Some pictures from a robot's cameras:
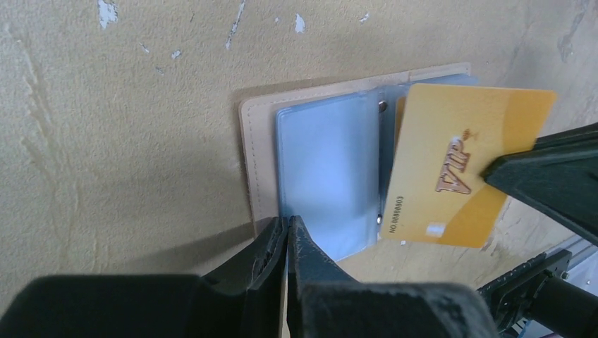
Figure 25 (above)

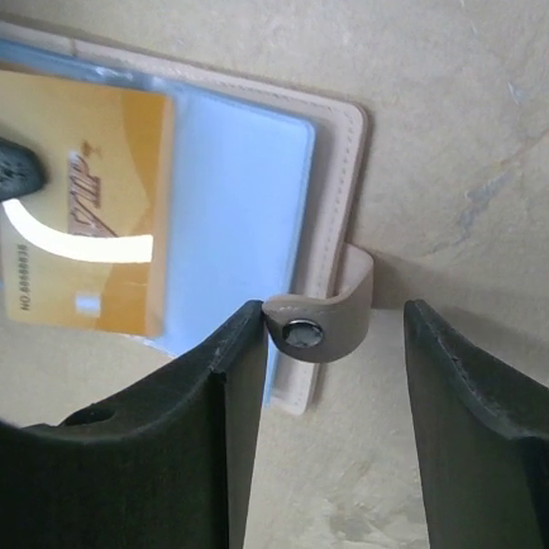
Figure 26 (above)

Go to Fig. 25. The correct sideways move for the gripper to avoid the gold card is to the left.
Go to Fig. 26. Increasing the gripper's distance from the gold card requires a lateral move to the right.
